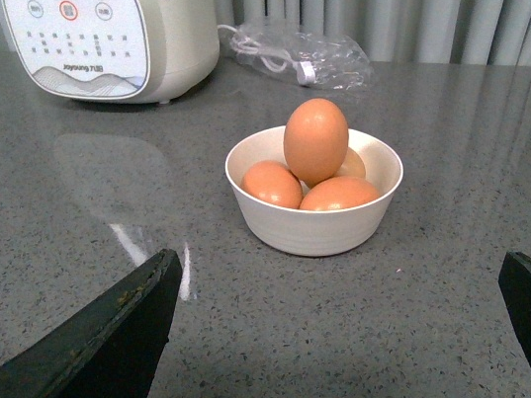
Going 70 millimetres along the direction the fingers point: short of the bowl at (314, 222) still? Yes.
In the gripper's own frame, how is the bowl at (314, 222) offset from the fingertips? 1 millimetre left; 68 millimetres down; 106 millimetres forward.
